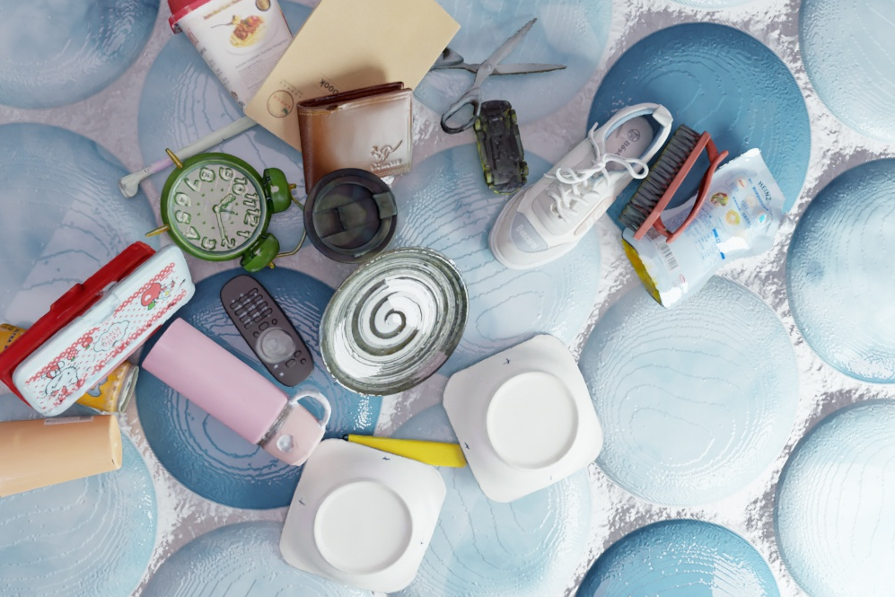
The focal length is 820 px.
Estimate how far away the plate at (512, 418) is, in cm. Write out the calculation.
Edge pixels: (494, 354), (552, 484)
Actual size parallel to the image plane ≈ 15.9 cm
Size in the image = √((552 − 494)² + (484 − 354)²) = 142 px
Distance = focal length × actual size / size in the image = 820 × 15.9 / 142 = 91.8 cm
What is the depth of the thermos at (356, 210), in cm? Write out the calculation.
Edge pixels: (350, 168), (350, 263)
Actual size parallel to the image plane ≈ 9.7 cm
Size in the image = 263 − 168 = 95 px
Distance = focal length × actual size / size in the image = 820 × 9.7 / 95 = 83.7 cm
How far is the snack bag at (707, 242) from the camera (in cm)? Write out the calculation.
Edge pixels: (636, 272), (780, 187)
Actual size parallel to the image plane ≈ 19.0 cm
Size in the image = √((780 − 636)² + (272 − 187)²) = 167 px
Distance = focal length × actual size / size in the image = 820 × 19.0 / 167 = 93.3 cm
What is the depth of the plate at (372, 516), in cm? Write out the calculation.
Edge pixels: (293, 493), (431, 539)
Actual size parallel to the image plane ≈ 16.0 cm
Size in the image = √((431 − 293)² + (539 − 493)²) = 145 px
Distance = focal length × actual size / size in the image = 820 × 16.0 / 145 = 90.5 cm
